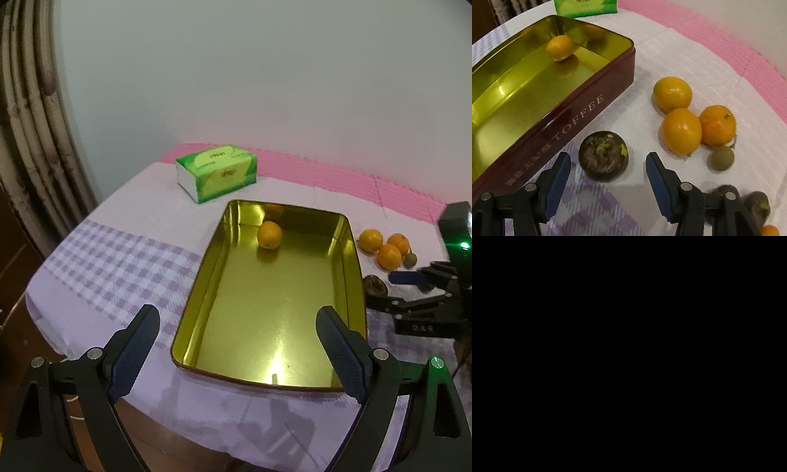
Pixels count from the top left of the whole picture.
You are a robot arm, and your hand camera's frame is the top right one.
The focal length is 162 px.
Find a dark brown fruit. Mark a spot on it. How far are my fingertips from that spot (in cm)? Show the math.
Where the fingertips would meet: at (610, 157), depth ≈ 12.9 cm
Dark brown fruit: at (603, 155), depth ≈ 12.8 cm
Ahead = object depth − fingertip depth = 12.8 − 12.9 = -0.1 cm
Right of the fingertips ≈ -0.5 cm
Down from the fingertips ≈ -0.2 cm
Straight-line distance = √(ahead² + right² + down²) = √((-0.1)² + (-0.5)² + (-0.2)²) = 0.5 cm
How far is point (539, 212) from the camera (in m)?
0.061
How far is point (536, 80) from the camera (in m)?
0.224
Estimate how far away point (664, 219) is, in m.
0.122
